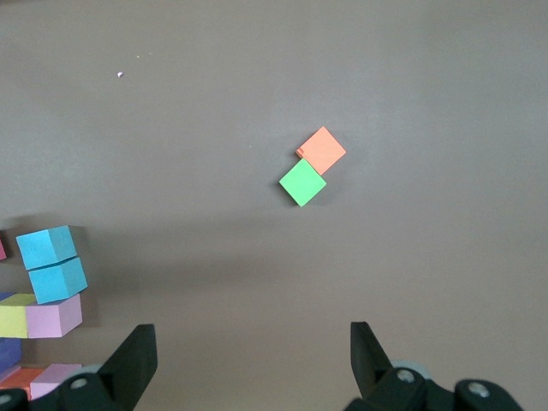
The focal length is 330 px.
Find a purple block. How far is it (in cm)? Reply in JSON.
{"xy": [50, 320], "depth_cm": 58.6}
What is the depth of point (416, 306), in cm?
64.6
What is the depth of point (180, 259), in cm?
63.8
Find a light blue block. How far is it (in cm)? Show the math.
Location: (60, 282)
Edge pixels: (54, 265), (64, 298)
Span in the image = sqrt((64 - 54)^2 + (298 - 265)^2) = 34 px
True span ≈ 6.1 cm
Distance = focal length * true span / span in the image = 330 * 6.1 / 34 = 59.2 cm
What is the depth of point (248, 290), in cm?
64.4
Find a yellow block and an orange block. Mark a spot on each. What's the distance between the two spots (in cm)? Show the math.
Yellow block: pixel (15, 306), depth ≈ 58.6 cm
Orange block: pixel (322, 150), depth ≈ 55.6 cm
Difference in the image plane ≈ 60.7 cm
Depth difference = 58.6 - 55.6 = 3.0 cm
Distance = sqrt(difference in the image plane^2 + depth difference^2) = sqrt(60.7^2 + 3.0^2) = 60.8 cm
